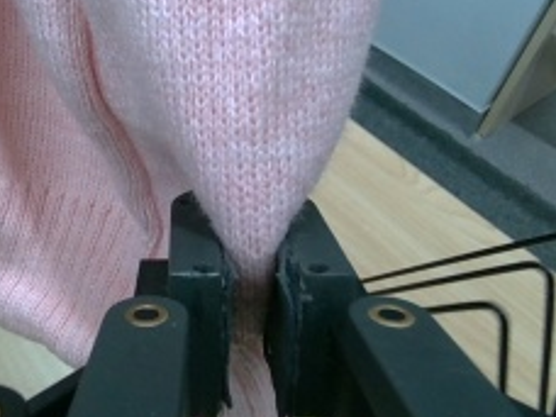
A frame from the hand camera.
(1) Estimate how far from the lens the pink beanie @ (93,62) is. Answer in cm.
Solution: About 10.0 centimeters.
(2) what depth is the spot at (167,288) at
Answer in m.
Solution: About 0.082 meters.
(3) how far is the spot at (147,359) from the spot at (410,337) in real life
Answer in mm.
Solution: About 32 millimeters.
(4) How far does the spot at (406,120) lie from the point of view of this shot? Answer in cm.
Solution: About 154.6 centimeters.
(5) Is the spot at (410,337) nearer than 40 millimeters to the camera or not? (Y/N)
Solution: N.
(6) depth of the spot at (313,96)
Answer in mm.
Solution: About 83 millimeters.
